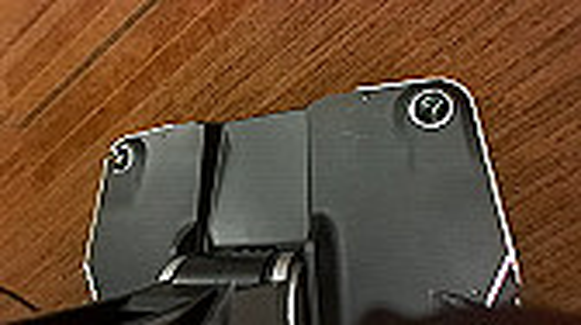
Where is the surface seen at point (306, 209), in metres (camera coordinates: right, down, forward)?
(0.023, 0.066, 0.442)

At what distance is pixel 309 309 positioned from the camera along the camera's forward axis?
14.84 inches

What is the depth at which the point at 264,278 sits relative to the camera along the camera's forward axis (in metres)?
0.37

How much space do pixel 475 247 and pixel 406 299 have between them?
99 millimetres

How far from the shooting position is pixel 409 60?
0.71 metres

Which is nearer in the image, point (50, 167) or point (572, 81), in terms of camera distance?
point (572, 81)

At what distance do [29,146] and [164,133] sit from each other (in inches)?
32.60

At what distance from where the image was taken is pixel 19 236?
1002 mm

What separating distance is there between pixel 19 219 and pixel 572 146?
58.86 inches

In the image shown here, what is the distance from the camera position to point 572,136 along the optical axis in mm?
590

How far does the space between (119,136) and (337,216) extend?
0.80 meters

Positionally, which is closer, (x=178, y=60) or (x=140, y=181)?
(x=140, y=181)

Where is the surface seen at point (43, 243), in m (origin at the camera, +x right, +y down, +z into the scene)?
(-0.760, 0.252, 0.962)

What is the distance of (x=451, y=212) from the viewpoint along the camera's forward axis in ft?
1.22

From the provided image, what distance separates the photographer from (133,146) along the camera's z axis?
57.6cm

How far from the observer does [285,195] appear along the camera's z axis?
1.544 feet

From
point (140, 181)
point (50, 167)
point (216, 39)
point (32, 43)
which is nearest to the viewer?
point (140, 181)

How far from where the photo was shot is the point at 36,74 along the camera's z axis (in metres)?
1.13

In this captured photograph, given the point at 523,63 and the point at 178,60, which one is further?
the point at 178,60

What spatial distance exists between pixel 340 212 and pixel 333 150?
87mm

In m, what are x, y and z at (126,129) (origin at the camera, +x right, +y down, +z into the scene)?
(-0.488, -0.098, 0.932)

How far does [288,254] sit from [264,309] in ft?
0.32

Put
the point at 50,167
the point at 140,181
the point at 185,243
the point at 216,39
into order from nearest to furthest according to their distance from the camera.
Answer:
1. the point at 185,243
2. the point at 140,181
3. the point at 216,39
4. the point at 50,167
